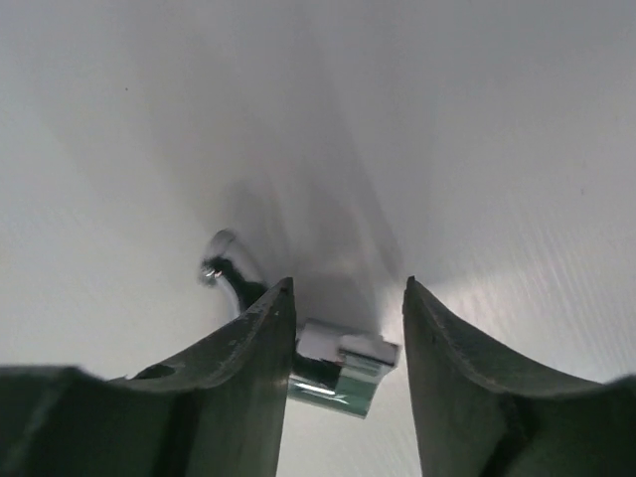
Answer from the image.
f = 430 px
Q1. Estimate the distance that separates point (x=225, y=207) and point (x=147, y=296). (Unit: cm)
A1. 5.1

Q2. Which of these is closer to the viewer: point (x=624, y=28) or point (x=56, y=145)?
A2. point (x=624, y=28)

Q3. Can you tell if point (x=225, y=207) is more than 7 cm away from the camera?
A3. yes

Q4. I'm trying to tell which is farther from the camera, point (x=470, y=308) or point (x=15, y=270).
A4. point (x=15, y=270)

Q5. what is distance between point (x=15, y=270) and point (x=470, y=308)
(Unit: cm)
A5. 18.0

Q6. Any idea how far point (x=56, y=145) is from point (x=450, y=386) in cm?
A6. 15.6

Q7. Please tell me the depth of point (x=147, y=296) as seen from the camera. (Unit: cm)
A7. 17.5

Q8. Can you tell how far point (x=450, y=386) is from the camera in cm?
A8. 7.9

